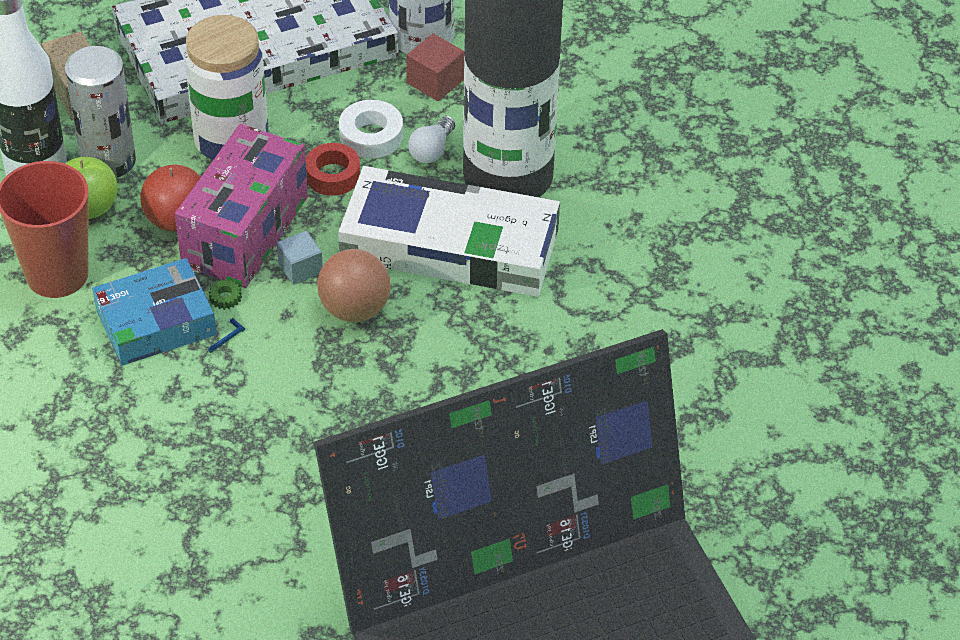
Q1. Compared to pixel [441, 466], how much farther from the lens is the jar at [224, 80] (cm)? Just the number.
A1. 31

Q2. What's the distance between the box at [452, 230] and the gear at [226, 299] (cm)? Just the number.
A2. 22

Q3. the camera and the box at [452, 230] less than 100 centimeters apart? Reply YES or NO.
A3. NO

